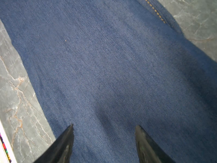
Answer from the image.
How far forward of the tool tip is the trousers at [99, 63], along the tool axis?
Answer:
63 mm
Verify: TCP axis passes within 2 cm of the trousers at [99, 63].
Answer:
No
